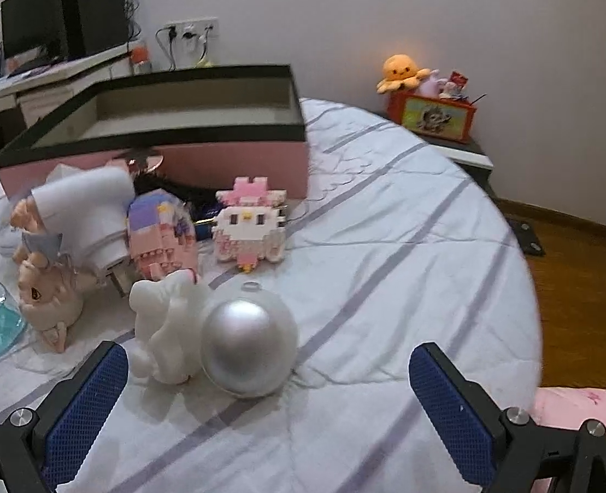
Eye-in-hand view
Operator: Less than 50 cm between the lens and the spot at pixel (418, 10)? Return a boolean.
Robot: False
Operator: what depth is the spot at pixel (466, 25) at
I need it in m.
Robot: 1.055
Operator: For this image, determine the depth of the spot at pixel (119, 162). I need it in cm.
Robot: 20.1
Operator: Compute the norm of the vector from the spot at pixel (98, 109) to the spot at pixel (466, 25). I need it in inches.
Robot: 54.6
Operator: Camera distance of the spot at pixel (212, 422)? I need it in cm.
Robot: 12.5
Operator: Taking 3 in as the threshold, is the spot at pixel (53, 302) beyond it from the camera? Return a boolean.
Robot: True
